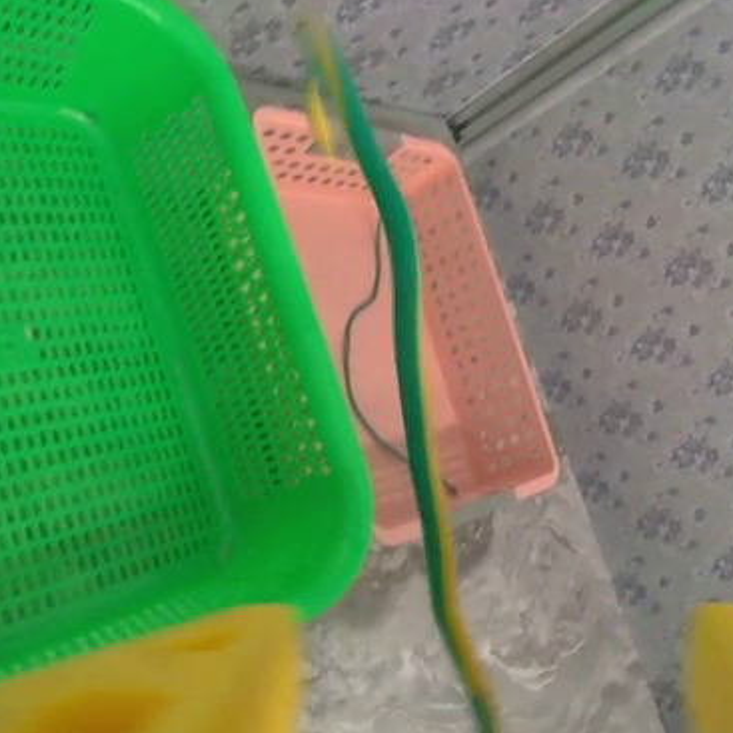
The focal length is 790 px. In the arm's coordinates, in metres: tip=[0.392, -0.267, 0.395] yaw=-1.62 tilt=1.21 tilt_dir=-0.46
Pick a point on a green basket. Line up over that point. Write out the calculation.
Green basket: pixel (96, 446)
Going straight down, the gripper lands: left of the picture
Error right in the picture ≈ 0.062 m
Error up in the picture ≈ 0.175 m
Picture right, in the arm's axes = (cos(yaw), sin(yaw)) = (cos(-1.62), sin(-1.62)) = (-0.049, -0.999)
Picture up, in the arm's axes = (-sin(yaw), cos(yaw)) = (0.999, -0.049)
Move = error right * picture right + error up * picture up = 0.062 * (-0.049, -0.999) + 0.175 * (0.999, -0.049) = (0.172, -0.071) m
New position = tip + move = (0.392, -0.267) + (0.172, -0.071) = (0.564, -0.338) m
Distance to move = sqrt(0.172^2 + (-0.071)^2) = 0.186 m
Already lined up (within 0.02 m)? 0.186 >= 0.02, so no
